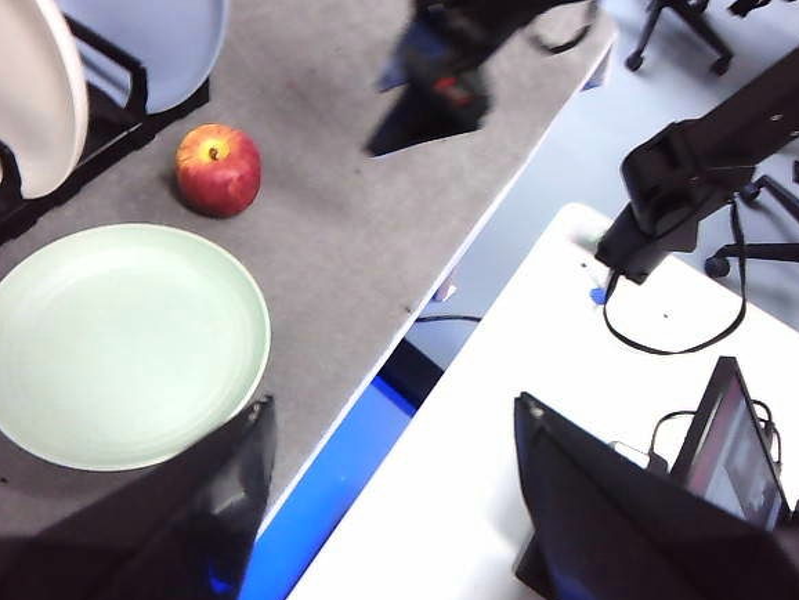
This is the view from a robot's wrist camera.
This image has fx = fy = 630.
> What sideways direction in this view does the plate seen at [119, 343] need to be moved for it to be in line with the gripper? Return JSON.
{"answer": "right"}
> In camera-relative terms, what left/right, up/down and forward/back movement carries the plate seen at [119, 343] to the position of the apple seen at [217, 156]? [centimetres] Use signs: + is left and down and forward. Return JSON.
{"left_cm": -6.2, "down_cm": -15.1, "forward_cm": 4.3}
